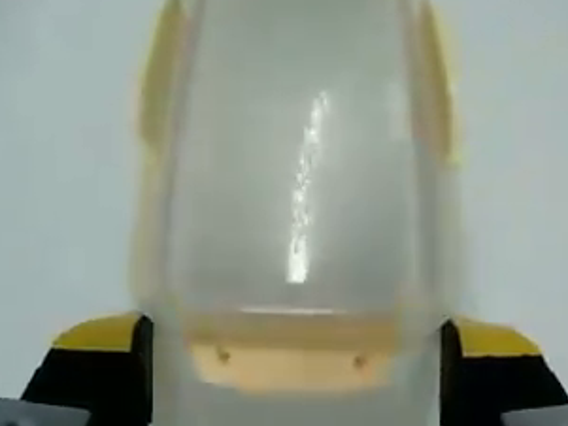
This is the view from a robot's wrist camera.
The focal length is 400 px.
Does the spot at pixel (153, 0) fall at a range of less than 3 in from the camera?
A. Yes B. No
B.

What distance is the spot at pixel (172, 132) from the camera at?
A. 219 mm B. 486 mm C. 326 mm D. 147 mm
D.

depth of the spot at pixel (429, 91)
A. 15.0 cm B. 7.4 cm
A.

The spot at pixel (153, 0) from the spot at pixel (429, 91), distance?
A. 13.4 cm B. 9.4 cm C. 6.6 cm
A.

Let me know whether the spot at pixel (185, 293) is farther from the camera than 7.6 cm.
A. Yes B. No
A.

